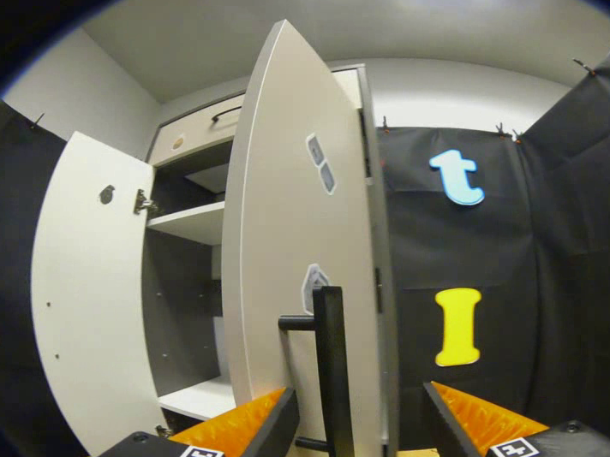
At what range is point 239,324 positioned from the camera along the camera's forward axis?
126 millimetres

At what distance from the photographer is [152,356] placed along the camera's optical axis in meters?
0.476

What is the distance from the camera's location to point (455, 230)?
2.895 ft

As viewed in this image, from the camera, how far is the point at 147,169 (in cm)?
55.9

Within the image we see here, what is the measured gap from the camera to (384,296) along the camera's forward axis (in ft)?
1.072

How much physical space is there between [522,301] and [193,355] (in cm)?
108.1

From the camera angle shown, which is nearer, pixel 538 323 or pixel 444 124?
pixel 538 323

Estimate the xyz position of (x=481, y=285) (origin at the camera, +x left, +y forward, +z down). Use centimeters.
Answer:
(-60.9, 79.2, 21.1)

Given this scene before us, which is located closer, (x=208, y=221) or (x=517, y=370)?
(x=208, y=221)

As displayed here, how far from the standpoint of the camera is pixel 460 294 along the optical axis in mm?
805

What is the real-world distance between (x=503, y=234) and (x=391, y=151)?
581 mm

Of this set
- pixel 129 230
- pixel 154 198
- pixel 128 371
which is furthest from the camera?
pixel 154 198

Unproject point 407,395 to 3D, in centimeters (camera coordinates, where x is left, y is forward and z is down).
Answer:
(-33.6, 73.1, 65.1)

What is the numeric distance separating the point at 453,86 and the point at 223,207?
62.23 inches

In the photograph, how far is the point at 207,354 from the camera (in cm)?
64.6

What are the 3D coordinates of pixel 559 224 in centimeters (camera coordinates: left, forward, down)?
(-85.9, 64.7, -5.8)

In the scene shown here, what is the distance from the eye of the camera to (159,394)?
44.8 cm

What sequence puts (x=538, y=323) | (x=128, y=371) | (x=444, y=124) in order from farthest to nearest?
(x=444, y=124) → (x=538, y=323) → (x=128, y=371)

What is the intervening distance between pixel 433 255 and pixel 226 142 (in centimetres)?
76.5

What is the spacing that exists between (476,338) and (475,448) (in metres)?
0.928

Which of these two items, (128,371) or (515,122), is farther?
(515,122)

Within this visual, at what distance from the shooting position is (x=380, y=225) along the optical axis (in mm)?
353

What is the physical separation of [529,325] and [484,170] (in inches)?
28.28
